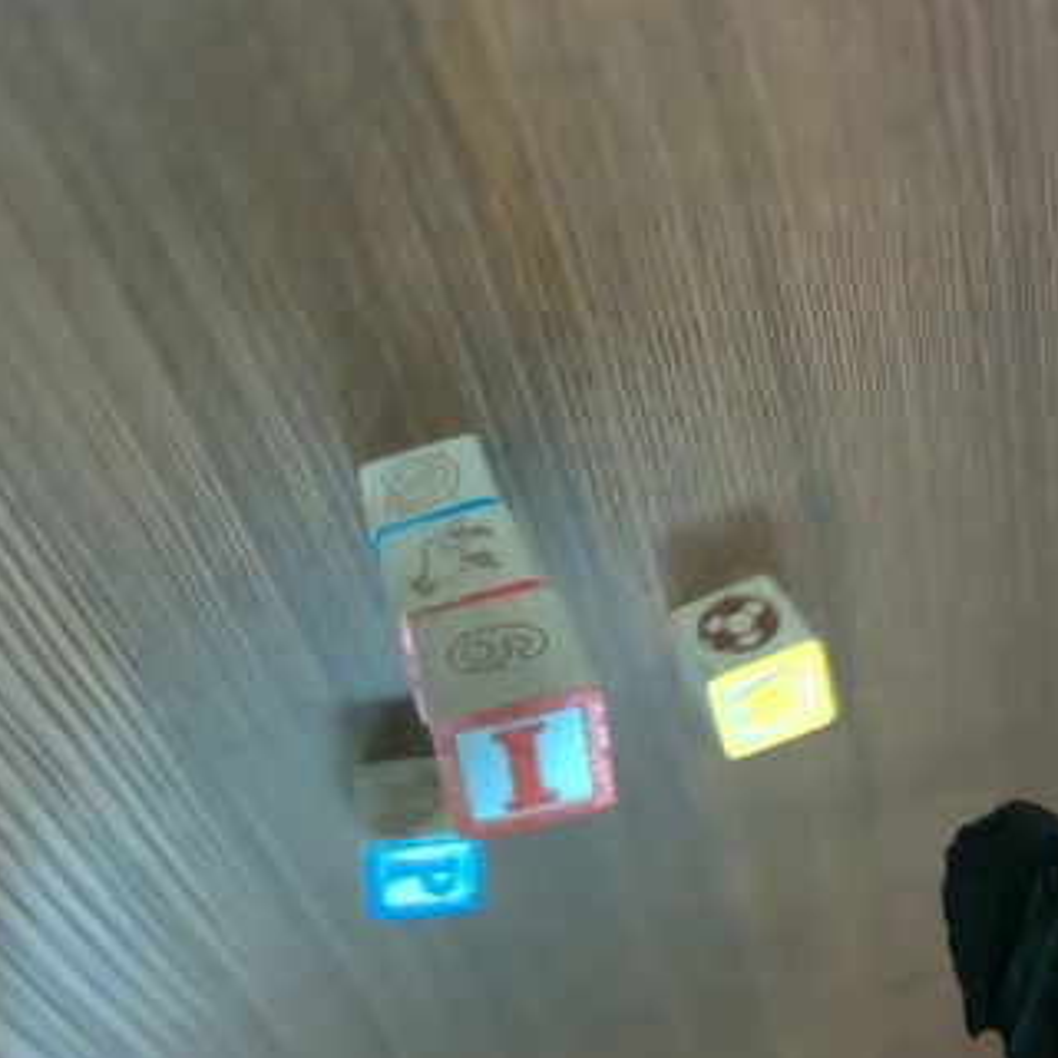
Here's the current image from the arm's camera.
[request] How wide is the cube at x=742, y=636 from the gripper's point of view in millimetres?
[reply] 30 millimeters
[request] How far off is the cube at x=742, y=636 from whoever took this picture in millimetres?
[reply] 274 millimeters
